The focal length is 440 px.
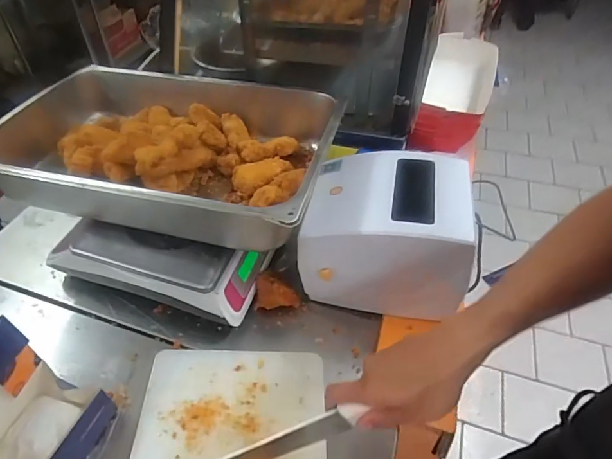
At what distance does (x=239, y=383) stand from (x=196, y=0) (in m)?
1.055

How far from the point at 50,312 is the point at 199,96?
0.431 m

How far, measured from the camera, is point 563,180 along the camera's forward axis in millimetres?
1942

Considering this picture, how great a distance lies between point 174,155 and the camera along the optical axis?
622mm

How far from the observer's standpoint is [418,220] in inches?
21.26

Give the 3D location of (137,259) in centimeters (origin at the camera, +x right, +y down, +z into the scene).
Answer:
(-24.5, 4.3, 61.3)

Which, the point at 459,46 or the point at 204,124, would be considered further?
the point at 459,46

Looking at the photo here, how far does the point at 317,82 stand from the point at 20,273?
23.16 inches

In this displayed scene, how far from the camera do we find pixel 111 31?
2207 millimetres

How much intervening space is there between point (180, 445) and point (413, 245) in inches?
14.18

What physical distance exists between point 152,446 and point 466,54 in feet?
2.795

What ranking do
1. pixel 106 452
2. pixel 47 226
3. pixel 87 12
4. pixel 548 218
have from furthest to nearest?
1. pixel 87 12
2. pixel 548 218
3. pixel 47 226
4. pixel 106 452

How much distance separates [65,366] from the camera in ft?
1.918

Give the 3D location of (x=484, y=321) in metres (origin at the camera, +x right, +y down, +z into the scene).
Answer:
(0.155, 0.080, 0.413)

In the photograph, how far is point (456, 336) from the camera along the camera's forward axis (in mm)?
415

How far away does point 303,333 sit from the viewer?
2.085 ft

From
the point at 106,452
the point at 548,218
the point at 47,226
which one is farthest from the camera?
the point at 548,218

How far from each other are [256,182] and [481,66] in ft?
1.802

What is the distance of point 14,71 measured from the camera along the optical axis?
230.2 cm

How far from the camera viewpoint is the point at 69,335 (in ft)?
2.036

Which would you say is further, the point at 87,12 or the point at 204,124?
the point at 87,12

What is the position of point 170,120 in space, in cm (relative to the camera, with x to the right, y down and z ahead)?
(-24.4, -19.5, 74.8)

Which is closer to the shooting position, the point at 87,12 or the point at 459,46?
the point at 459,46
